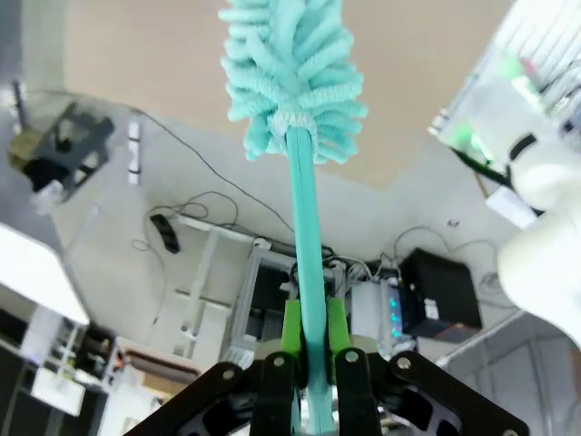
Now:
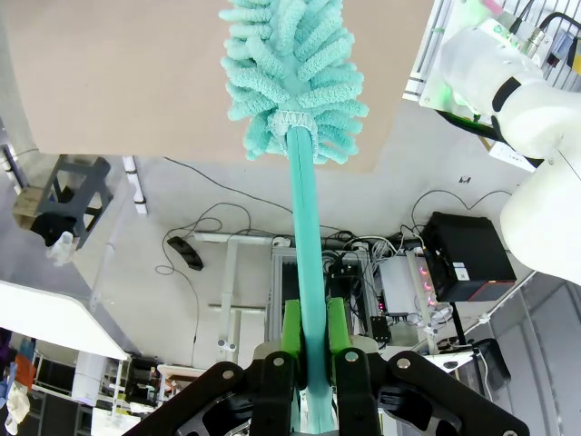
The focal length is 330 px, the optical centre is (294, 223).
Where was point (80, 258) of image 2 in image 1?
[60, 213]
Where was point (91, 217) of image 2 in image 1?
[83, 174]
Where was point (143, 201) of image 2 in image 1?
[138, 171]
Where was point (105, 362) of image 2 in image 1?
[60, 324]
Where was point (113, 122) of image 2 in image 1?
[150, 80]
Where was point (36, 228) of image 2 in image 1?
[28, 170]
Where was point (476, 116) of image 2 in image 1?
[488, 161]
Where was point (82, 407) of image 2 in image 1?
[28, 364]
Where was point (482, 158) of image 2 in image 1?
[476, 206]
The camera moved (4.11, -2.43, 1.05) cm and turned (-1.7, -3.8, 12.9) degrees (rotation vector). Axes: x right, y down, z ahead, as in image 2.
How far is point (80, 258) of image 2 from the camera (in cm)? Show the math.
Match in image 1: (60, 213)
Lens distortion: too large to triangulate
Depth by eye ≈ 220.8 cm
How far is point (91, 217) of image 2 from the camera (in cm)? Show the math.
Match in image 1: (83, 174)
Lens distortion: too large to triangulate
Depth by eye ≈ 168.7 cm
